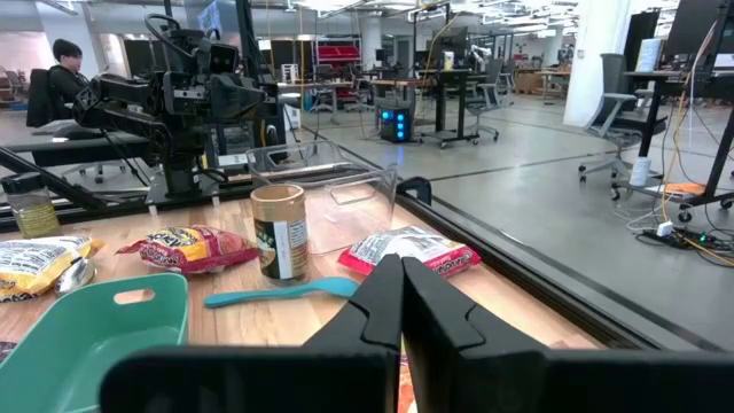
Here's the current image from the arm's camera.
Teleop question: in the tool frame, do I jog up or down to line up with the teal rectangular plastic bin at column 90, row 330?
down
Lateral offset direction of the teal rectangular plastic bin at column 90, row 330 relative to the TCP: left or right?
left
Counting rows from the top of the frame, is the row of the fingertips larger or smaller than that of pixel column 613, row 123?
larger
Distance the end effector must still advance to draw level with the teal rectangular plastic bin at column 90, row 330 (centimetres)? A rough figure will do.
~18cm
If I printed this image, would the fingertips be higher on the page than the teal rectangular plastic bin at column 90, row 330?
yes
